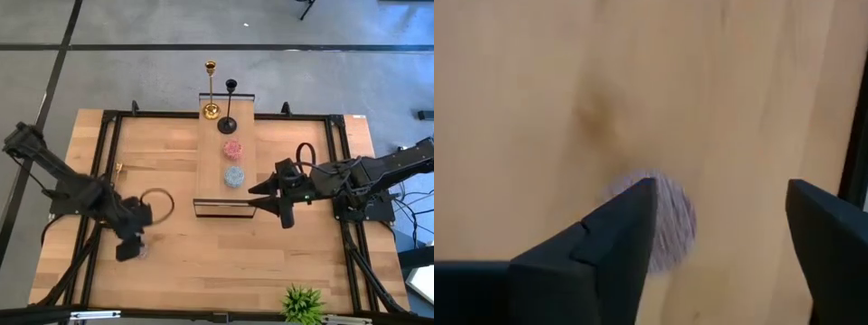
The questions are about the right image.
### Horizontal and vertical move so the jaws point at the small purple ball at (666,218)? (in centimetres)
left: 2.4 / down: 7.1

### Forward distance along the gripper's pointing direction, fingertips to the small purple ball at (666,218)? (in centimetres) Number only.
9.3

